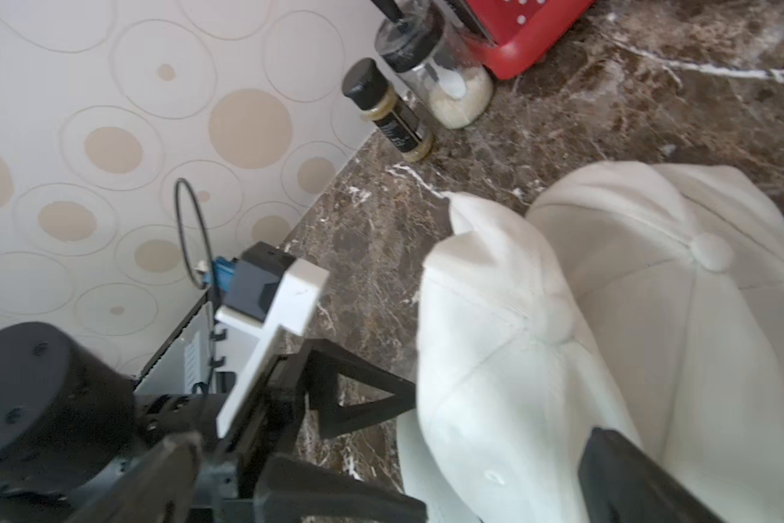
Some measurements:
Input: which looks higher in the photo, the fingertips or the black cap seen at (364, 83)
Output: the black cap seen at (364, 83)
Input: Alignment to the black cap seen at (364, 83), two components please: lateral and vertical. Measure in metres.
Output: 0.028 m left, 0.030 m up
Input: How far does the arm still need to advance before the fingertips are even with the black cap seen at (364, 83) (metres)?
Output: ~0.313 m
